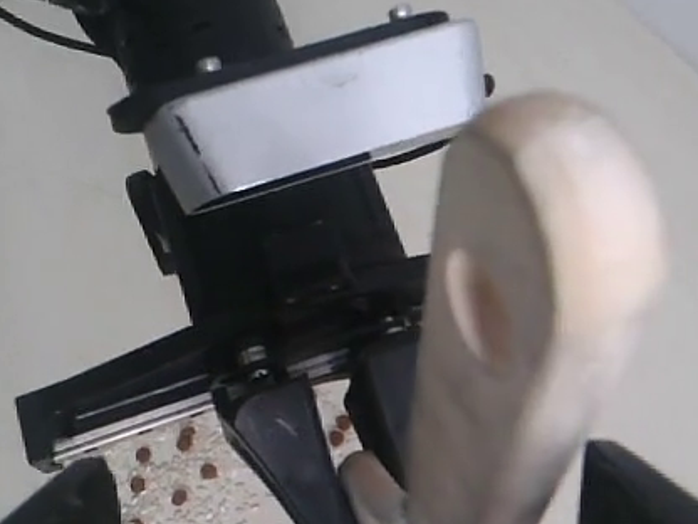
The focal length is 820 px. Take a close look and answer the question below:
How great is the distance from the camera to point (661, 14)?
1.916 ft

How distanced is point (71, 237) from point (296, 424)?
1.327 feet

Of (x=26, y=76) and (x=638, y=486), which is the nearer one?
(x=638, y=486)

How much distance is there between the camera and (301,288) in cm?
18.3

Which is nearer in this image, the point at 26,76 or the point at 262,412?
the point at 262,412

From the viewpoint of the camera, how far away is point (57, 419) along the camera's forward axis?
181 mm

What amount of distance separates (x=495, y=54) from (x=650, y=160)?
0.476ft

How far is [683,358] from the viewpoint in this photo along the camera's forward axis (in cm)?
42.8

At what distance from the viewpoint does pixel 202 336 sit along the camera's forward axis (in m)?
0.186

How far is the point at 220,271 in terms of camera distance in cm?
19.1

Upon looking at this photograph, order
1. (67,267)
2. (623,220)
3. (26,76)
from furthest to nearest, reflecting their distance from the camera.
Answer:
(26,76)
(67,267)
(623,220)

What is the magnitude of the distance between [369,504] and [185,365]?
0.177 ft

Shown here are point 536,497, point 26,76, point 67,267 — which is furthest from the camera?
point 26,76

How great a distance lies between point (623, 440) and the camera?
1.322 ft

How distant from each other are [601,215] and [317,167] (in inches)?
3.40

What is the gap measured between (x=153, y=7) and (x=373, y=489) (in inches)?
5.38

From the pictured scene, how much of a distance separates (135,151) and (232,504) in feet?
0.927

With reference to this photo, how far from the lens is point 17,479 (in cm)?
42.7

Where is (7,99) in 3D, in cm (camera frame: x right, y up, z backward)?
(-26.5, 12.5, -64.3)

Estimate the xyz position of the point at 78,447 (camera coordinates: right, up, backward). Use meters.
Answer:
(-0.059, -0.041, -0.180)

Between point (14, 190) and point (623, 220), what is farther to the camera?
point (14, 190)

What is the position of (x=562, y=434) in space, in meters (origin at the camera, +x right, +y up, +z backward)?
(0.025, -0.020, -0.097)

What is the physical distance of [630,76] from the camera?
572 millimetres
